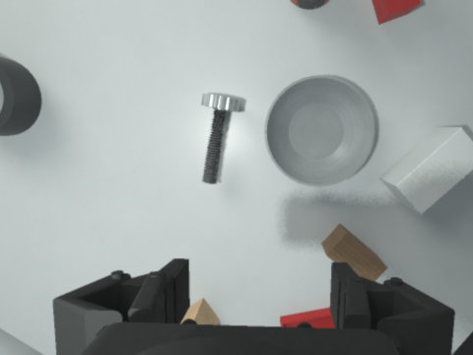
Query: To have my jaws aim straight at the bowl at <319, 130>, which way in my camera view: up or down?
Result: up
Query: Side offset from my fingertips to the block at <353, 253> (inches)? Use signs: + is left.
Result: -4
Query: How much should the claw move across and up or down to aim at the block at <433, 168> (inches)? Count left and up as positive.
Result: (-7, +1)
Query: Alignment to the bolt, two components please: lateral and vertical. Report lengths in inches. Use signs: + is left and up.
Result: (+3, +3)
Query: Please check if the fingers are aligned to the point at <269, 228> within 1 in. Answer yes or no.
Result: No
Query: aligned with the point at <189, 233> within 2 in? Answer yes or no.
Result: No
